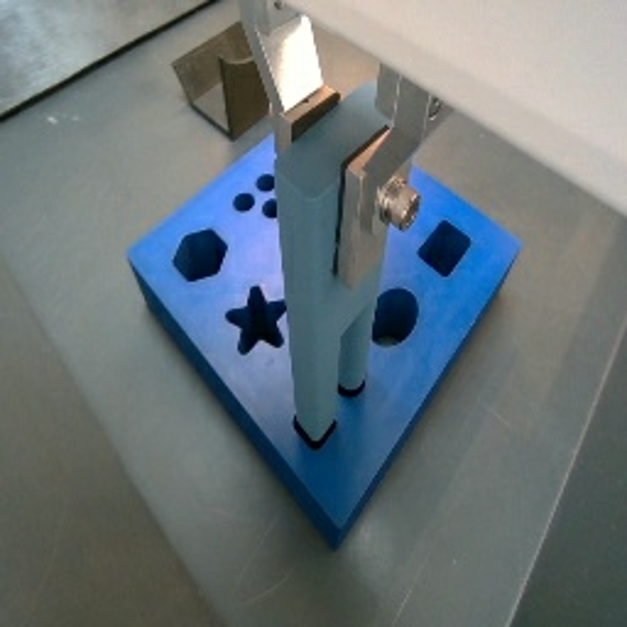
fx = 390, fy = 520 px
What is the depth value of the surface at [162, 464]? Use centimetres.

28.2 centimetres.

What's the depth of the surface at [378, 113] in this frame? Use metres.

0.132 metres.

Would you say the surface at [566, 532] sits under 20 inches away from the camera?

Yes.

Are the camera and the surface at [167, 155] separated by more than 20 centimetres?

Yes.

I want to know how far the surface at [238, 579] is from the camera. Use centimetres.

24.8 centimetres.

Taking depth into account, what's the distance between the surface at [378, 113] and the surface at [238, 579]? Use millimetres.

226 millimetres.

